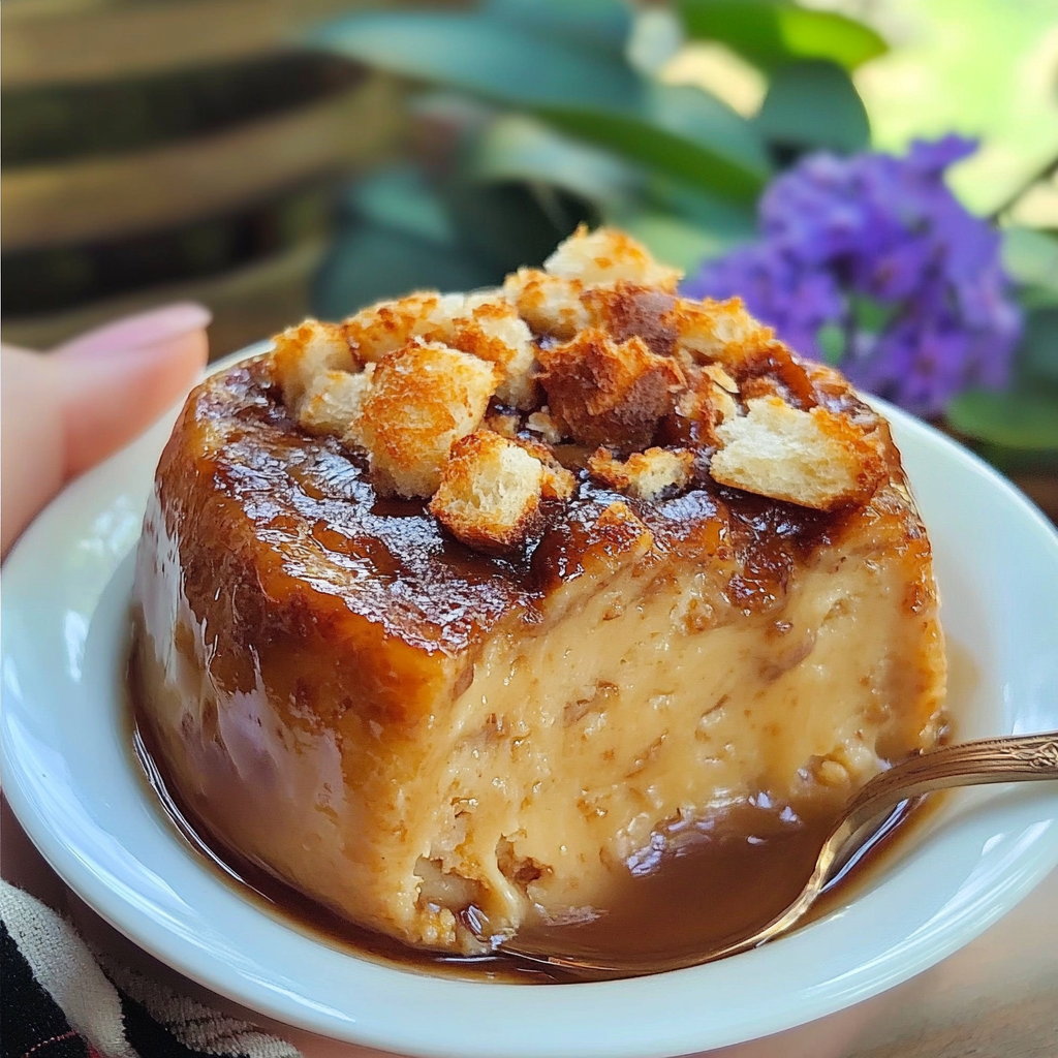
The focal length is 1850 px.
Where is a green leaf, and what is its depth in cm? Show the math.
Location: (565, 91)
Edge pixels: (327, 25), (765, 161)
Size in pixels = sqrt((765 - 327)**2 + (161 - 25)**2) = 459 px
Real size ~ 10.6 cm
Distance from the camera = focal length * real size / size in pixels = 1850 * 10.6 / 459 = 42.7 cm
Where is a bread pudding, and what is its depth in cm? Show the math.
Location: (527, 597)
Edge pixels: (139, 666), (914, 521)
Size in pixels = sqrt((914 - 139)**2 + (666 - 521)**2) = 788 px
Real size ~ 10.0 cm
Distance from the camera = focal length * real size / size in pixels = 1850 * 10.0 / 788 = 23.5 cm
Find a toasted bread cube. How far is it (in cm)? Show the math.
Location: (797, 456)
Edge pixels: (720, 439), (885, 473)
Size in pixels = sqrt((885 - 720)**2 + (473 - 439)**2) = 168 px
Real size ~ 2.1 cm
Distance from the camera = focal length * real size / size in pixels = 1850 * 2.1 / 168 = 23.1 cm
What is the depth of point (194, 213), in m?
0.516
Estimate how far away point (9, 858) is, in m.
0.244
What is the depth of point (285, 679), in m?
0.219
